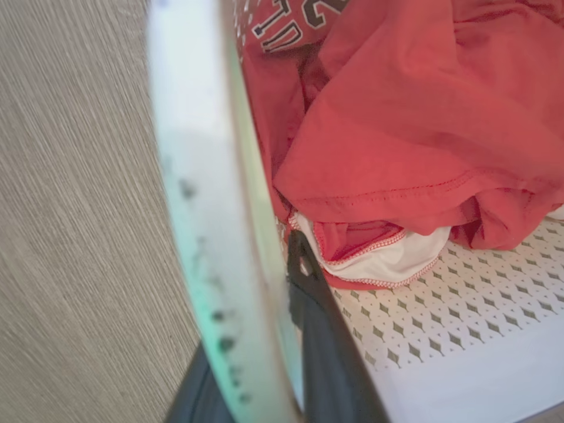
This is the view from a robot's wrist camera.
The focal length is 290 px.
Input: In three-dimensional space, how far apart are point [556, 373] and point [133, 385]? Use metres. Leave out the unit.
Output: 0.302
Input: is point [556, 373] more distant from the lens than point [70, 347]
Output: no
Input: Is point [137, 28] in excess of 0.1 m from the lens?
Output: yes
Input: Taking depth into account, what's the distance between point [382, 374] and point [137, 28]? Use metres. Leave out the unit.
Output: 0.240
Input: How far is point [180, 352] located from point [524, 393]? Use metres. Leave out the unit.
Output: 0.240
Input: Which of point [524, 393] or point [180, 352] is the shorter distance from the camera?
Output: point [524, 393]
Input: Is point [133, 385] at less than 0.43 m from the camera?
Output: yes
